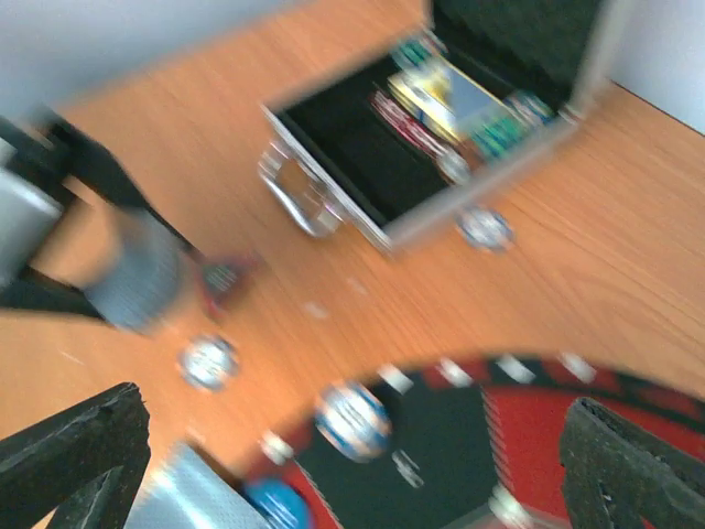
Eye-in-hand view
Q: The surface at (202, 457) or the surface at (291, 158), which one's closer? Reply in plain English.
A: The surface at (202, 457) is closest.
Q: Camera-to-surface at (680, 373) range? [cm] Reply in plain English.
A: Maybe 28.6 cm.
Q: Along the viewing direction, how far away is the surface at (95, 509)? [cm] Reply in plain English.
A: Somewhere near 8.0 cm.
